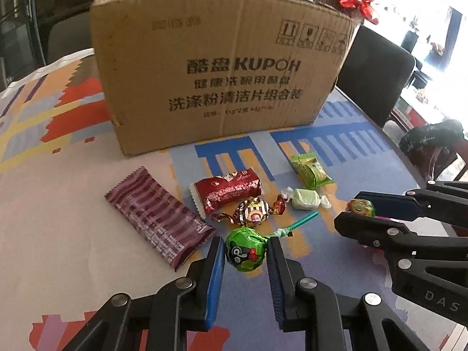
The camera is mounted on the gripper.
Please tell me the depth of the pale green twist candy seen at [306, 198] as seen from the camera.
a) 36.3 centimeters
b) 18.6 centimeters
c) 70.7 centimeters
b) 18.6 centimeters
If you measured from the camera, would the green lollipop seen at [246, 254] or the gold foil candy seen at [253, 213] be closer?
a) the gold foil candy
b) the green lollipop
b) the green lollipop
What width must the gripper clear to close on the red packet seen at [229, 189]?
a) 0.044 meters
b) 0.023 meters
b) 0.023 meters
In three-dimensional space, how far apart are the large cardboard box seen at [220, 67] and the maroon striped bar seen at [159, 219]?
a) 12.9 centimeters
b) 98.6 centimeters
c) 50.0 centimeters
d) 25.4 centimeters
a) 12.9 centimeters
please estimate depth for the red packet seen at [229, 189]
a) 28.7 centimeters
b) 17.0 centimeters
b) 17.0 centimeters
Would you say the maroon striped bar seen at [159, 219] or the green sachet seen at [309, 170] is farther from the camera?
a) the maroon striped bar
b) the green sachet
b) the green sachet
